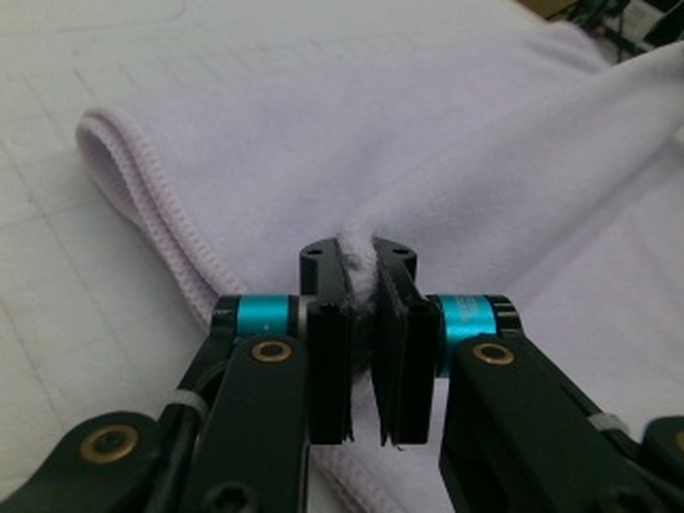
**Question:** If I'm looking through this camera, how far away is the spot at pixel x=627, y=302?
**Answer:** ~21.5 cm

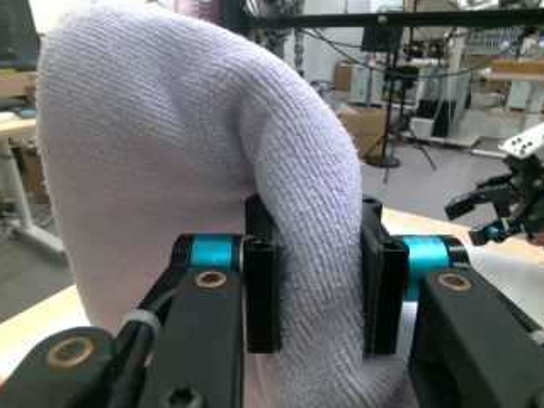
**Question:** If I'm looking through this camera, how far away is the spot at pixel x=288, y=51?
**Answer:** ~377.1 cm

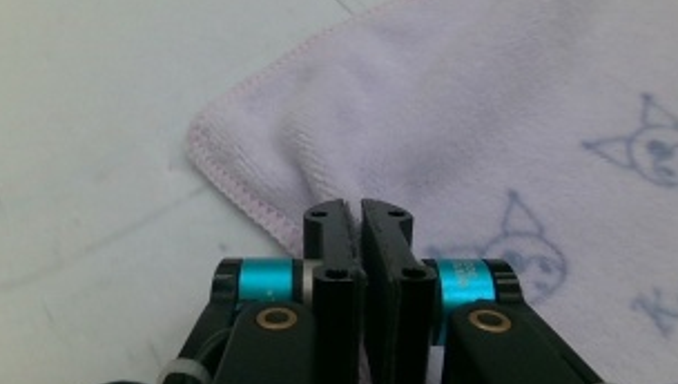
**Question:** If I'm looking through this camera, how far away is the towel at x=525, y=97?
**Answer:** ~13.8 cm

